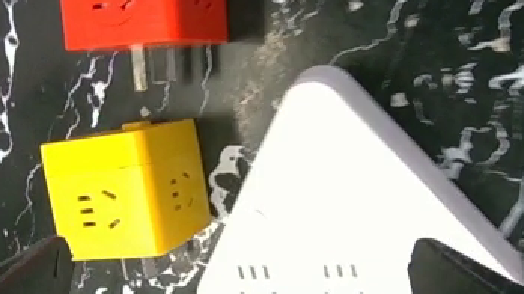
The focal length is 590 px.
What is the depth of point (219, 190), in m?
0.32
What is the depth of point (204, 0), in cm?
27.0
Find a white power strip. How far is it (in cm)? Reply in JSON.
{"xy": [341, 192], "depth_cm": 24.9}
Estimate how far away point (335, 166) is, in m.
0.24
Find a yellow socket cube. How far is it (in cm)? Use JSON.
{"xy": [127, 189], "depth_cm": 26.7}
